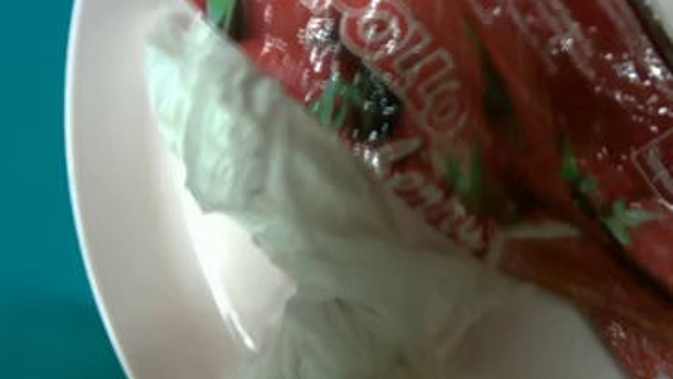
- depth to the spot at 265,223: 0.093 m
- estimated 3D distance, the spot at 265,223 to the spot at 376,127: 0.028 m
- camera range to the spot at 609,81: 0.080 m
